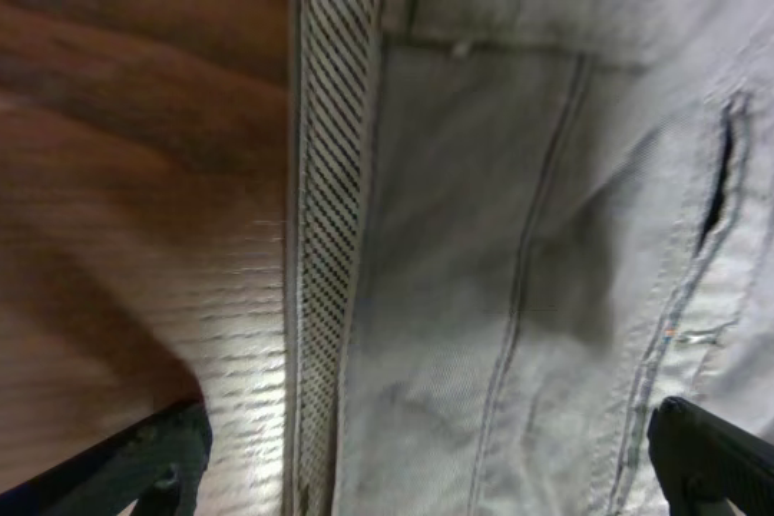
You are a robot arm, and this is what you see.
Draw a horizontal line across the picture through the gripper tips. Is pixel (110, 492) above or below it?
below
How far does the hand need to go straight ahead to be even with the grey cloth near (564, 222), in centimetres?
3.6
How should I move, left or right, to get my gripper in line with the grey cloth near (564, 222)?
right
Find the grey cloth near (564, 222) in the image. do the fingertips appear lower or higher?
lower
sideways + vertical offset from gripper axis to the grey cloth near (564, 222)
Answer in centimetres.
3.3 right, 3.0 up
